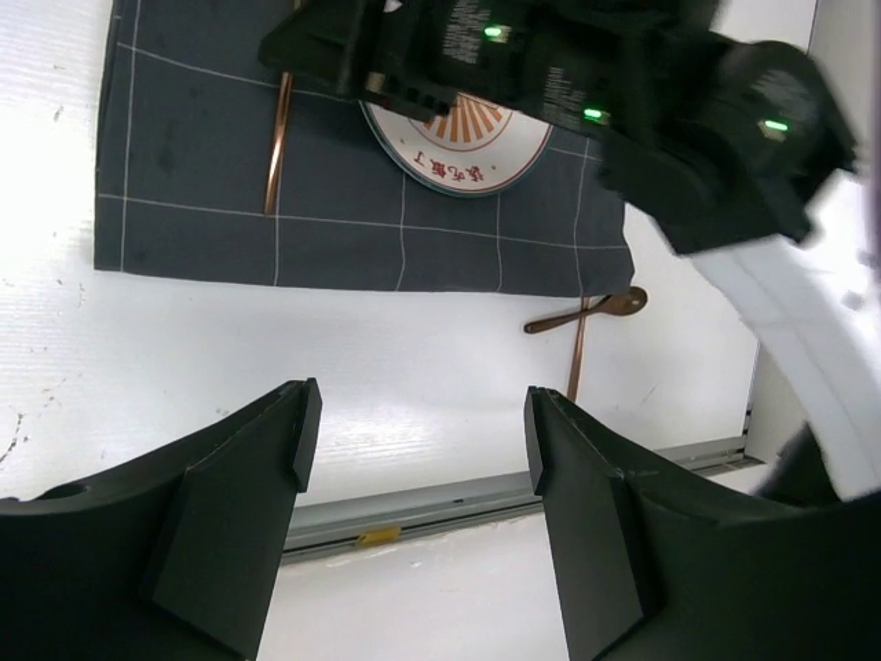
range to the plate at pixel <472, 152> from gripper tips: 35.3 centimetres
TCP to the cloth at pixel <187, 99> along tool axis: 25.2 centimetres
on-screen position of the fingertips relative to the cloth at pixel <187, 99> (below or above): below
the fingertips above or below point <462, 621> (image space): above
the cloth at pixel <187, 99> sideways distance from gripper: left 15.8 centimetres
